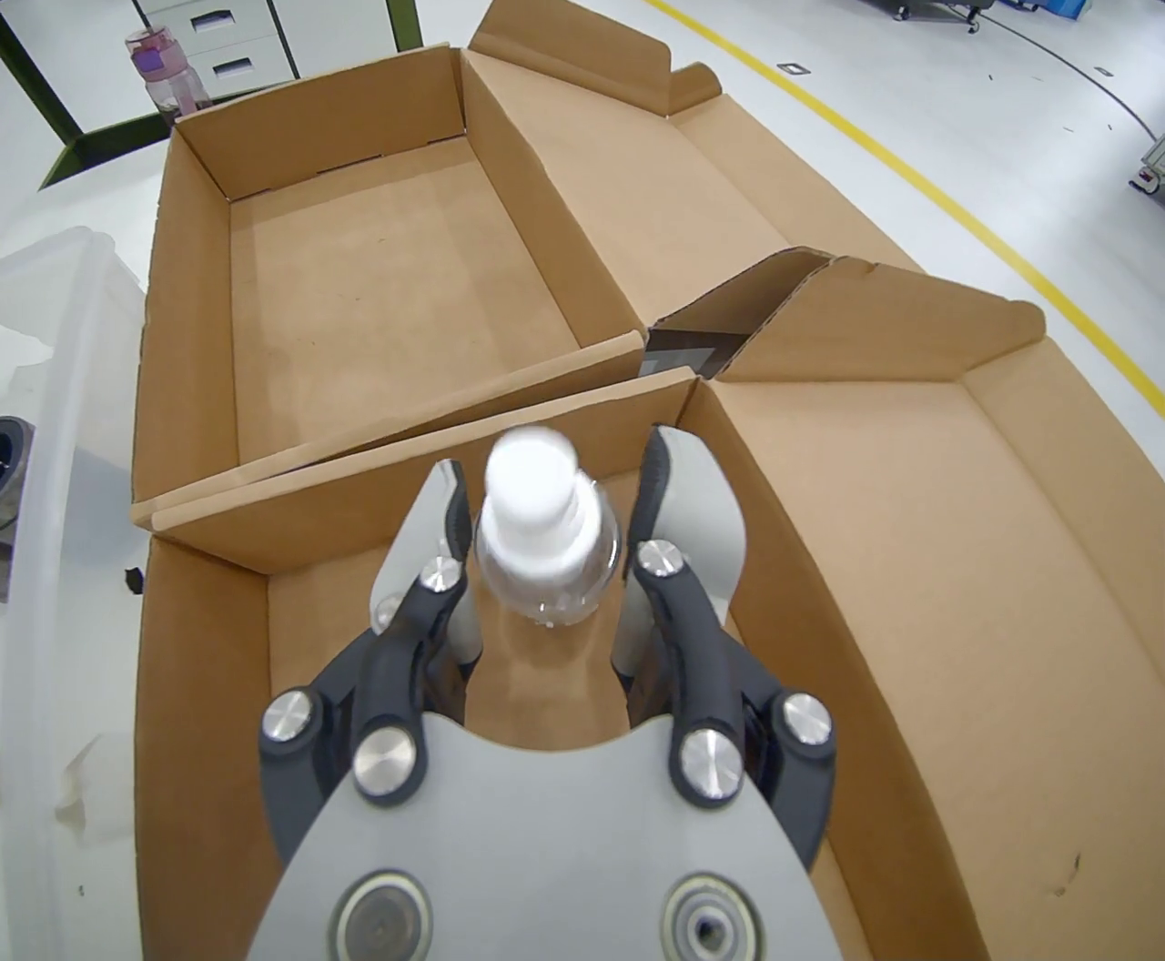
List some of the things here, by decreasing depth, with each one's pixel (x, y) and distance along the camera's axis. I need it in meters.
white drawer cabinet: [225, 71]; 1.301 m
white drawer cabinet: [198, 26]; 1.177 m
pink water bottle: [176, 88]; 0.554 m
open cardboard box: [400, 247]; 0.307 m
open cardboard box: [955, 545]; 0.168 m

